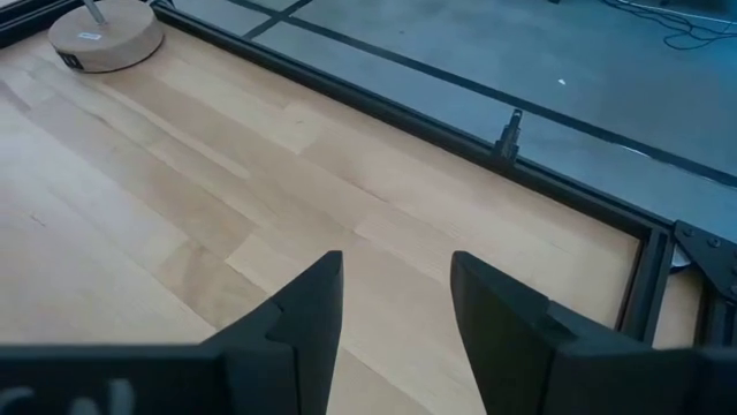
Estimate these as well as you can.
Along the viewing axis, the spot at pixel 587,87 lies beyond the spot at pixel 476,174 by 1.51 meters.
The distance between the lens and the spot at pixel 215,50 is 0.54 meters.
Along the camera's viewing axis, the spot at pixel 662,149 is 1.67 meters out.
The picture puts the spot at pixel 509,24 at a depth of 2.25 meters.
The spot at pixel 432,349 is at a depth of 0.30 meters.
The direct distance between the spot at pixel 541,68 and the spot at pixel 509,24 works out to 0.44 meters.
